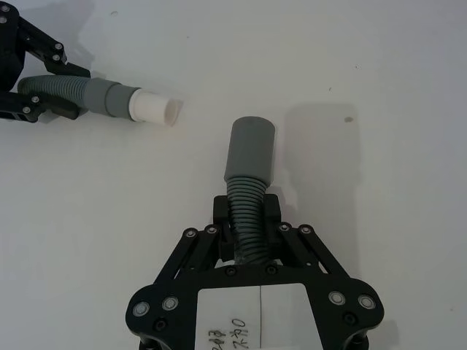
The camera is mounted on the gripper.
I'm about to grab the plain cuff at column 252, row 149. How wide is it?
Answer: 2.7cm.
